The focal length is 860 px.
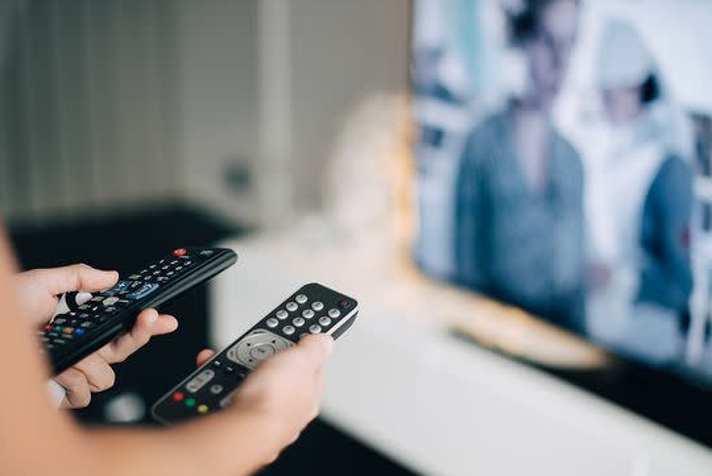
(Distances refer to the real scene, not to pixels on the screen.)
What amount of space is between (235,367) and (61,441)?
22 centimetres

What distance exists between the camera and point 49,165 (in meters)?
2.60

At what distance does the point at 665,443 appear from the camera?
118cm

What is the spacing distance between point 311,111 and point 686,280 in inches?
49.8

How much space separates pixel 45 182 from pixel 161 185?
0.37 meters

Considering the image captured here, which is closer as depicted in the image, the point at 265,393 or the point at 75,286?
the point at 265,393

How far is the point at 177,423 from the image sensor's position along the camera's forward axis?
1.63 feet

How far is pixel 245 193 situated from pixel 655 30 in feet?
5.28

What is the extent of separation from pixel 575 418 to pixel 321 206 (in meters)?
1.15

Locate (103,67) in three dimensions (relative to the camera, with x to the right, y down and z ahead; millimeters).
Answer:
(-772, -520, 2605)

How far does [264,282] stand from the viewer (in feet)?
3.11

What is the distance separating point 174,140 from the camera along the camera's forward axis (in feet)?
9.14

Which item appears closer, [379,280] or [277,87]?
[379,280]

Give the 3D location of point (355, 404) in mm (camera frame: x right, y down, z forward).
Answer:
(-1, 303, 1564)

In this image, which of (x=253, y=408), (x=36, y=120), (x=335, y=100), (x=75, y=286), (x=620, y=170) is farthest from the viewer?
(x=36, y=120)

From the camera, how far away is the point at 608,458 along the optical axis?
47.4 inches

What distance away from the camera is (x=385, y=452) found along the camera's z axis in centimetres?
156

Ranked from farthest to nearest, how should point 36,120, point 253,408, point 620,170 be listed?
1. point 36,120
2. point 620,170
3. point 253,408

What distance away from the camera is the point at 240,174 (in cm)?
253

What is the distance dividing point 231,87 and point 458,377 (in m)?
1.39

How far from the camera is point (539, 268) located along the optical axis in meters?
1.39

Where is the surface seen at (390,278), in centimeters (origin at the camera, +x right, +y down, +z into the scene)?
(7, 8, 160)

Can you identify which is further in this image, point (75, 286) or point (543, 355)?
point (543, 355)
